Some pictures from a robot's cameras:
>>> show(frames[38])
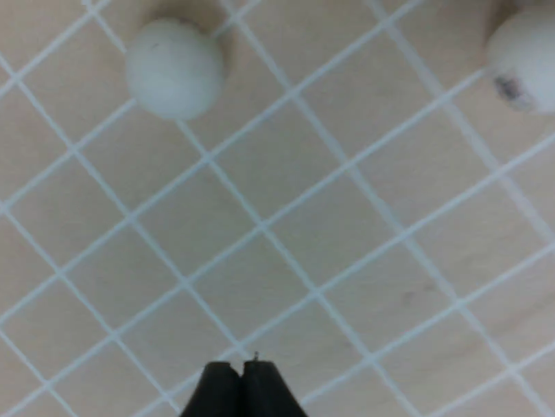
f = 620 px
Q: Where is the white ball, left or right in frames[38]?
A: left
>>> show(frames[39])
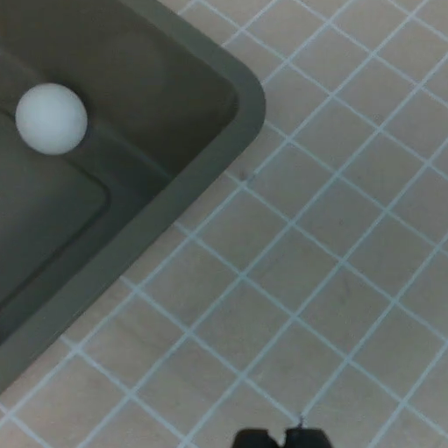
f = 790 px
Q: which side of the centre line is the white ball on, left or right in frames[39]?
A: left
